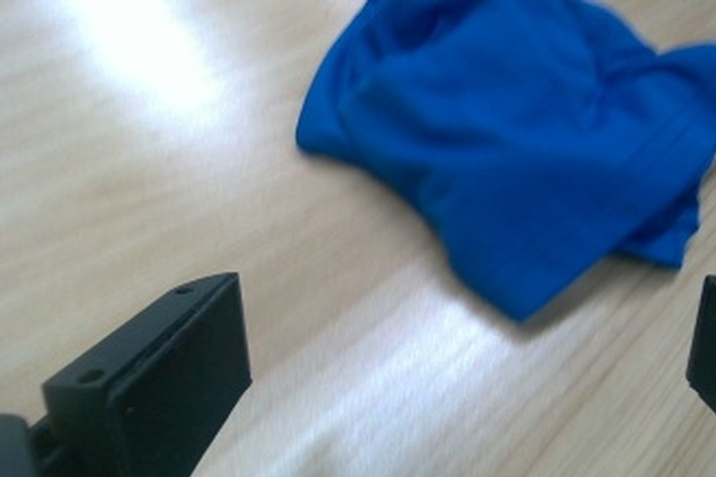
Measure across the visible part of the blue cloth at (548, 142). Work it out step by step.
Actual span ≈ 17.1 cm
Endpoints: (344, 35), (697, 220)
Apparent span = √((697 - 344)² + (220 - 35)²) = 399 px
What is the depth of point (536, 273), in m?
0.152
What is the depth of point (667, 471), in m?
0.133
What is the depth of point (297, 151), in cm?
20.0
